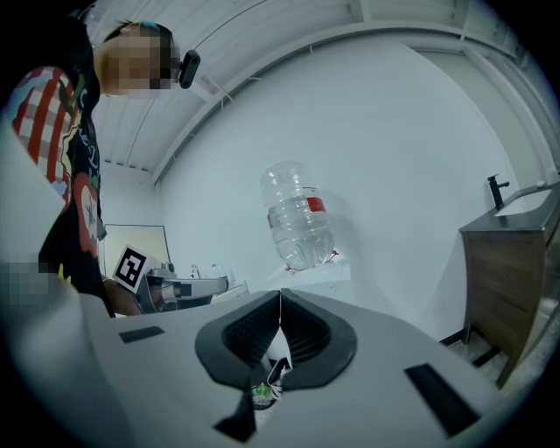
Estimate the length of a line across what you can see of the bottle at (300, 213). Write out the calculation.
True size ≈ 22.5 cm
Endpoints: (269, 223), (324, 206)
Size in pixels = √((324 − 269)² + (223 − 206)²) = 58 px
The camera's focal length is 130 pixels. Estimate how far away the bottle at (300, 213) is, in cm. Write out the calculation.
Distance = focal length × true size / size in pixels = 130 × 22.5 / 58 = 50.4 cm
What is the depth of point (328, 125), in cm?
71.1
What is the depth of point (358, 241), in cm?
62.0
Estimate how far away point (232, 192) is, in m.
1.036
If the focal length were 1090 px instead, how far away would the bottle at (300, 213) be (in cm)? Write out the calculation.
Distance = focal length × true size / size in pixels = 1090 × 22.5 / 58 = 422.8 cm
